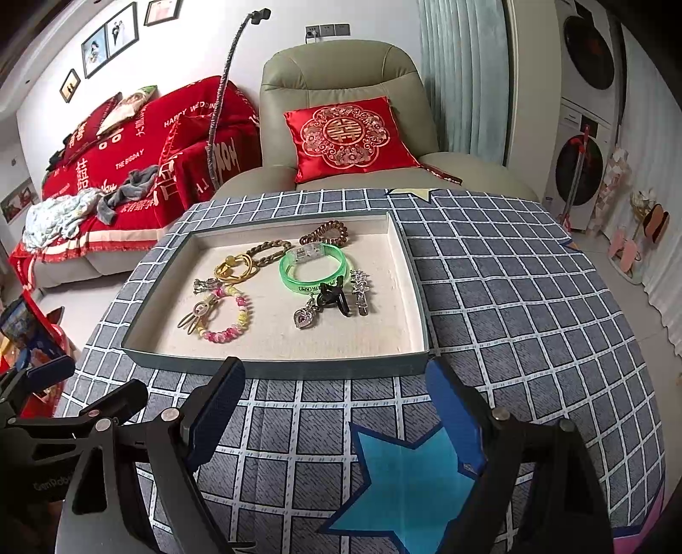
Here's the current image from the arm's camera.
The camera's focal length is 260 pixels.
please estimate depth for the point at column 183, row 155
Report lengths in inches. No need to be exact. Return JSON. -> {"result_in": 29}
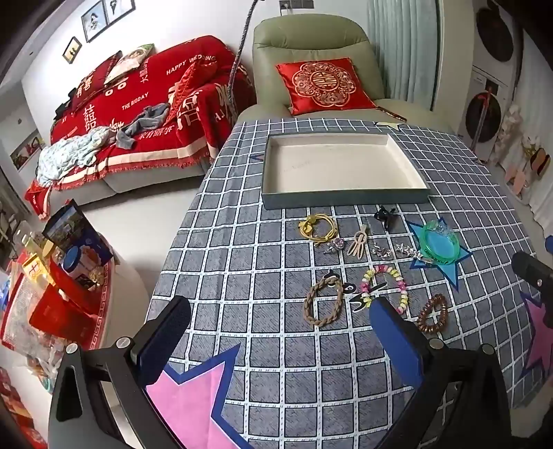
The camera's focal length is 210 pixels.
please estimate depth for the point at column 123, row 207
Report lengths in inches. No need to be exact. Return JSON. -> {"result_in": 52}
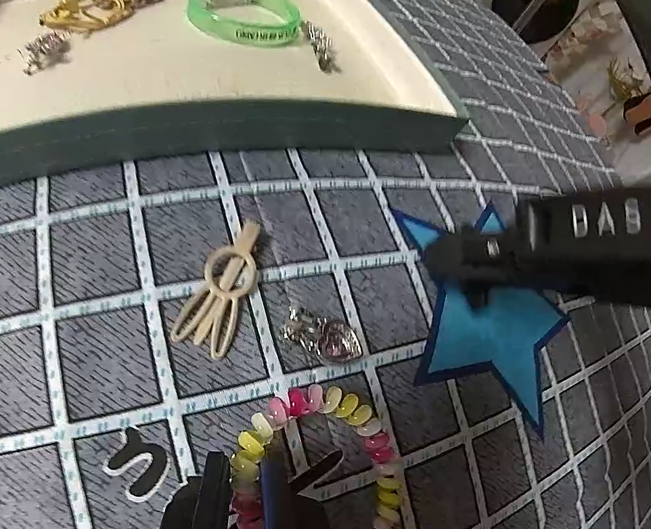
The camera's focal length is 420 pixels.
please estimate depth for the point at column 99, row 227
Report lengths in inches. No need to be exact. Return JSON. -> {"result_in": 6}
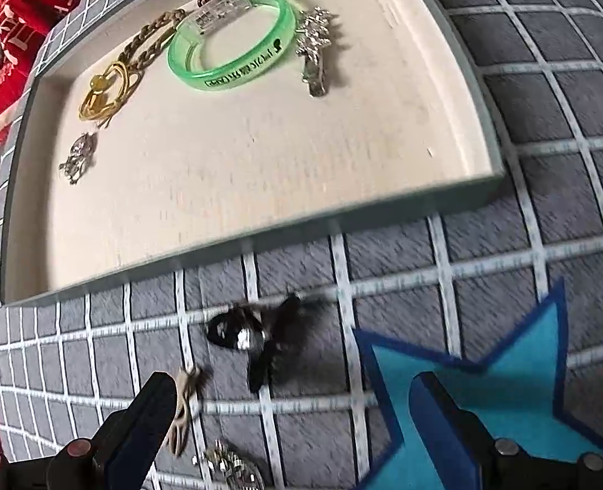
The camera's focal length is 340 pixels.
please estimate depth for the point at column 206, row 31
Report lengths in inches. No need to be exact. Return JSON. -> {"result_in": 7}
